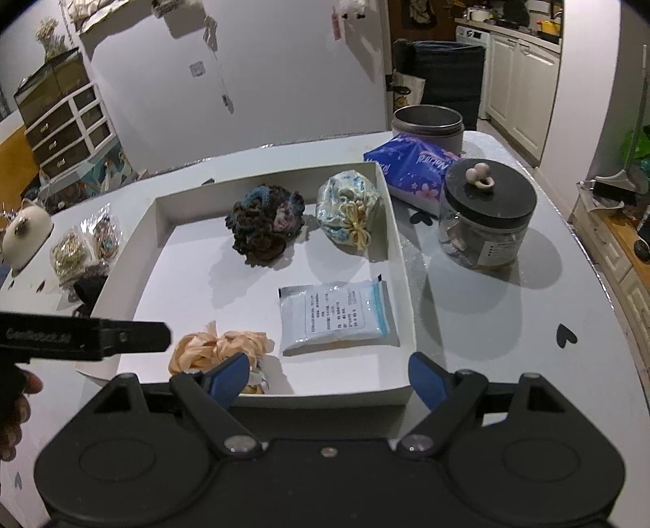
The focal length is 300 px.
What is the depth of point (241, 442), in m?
0.055
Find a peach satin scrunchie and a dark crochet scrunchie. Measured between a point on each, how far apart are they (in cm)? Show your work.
Peach satin scrunchie: pixel (219, 345), depth ≈ 23.7 cm
Dark crochet scrunchie: pixel (266, 228), depth ≈ 30.7 cm
Gap across the image ≈ 11.3 cm
Depth gap = 30.7 − 23.7 = 7.0 cm
Straight-line distance = √(gap across the image² + depth gap²) = √(11.3² + 7.0²) = 13.3 cm
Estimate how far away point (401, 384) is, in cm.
22.9
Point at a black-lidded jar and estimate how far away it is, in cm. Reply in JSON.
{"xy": [486, 215], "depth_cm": 23.5}
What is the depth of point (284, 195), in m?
0.328
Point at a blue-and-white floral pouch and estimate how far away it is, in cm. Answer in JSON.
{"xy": [349, 211], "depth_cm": 29.3}
